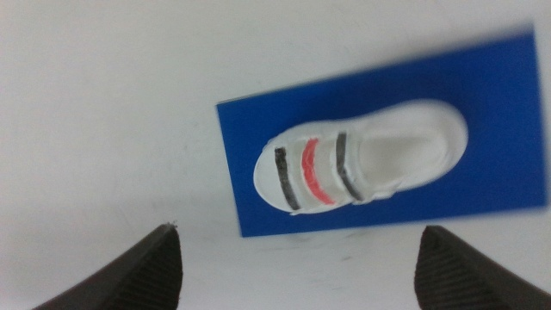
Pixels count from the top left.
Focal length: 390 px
(1) I need to know which is nearer the camera, pixel x=195, y=201 or pixel x=547, y=107.
Solution: pixel x=547, y=107
(2) What is the distance between the camera and pixel x=342, y=77 in metres?
Solution: 0.254
(3) In this picture, how far from the camera is pixel x=207, y=170 in metres?
Solution: 0.288
(4) How far does pixel x=227, y=35 lie from the point of view of this shot in metres?
Solution: 0.272
(5) how far away is pixel x=342, y=77 from pixel x=441, y=215
In metres, please.
Solution: 0.107
(6) Quick sanity check: pixel x=376, y=202 more than 0.5 metres out from the camera?
Solution: No.
(7) Say the depth of pixel x=441, y=215. In metres, please.
Solution: 0.245
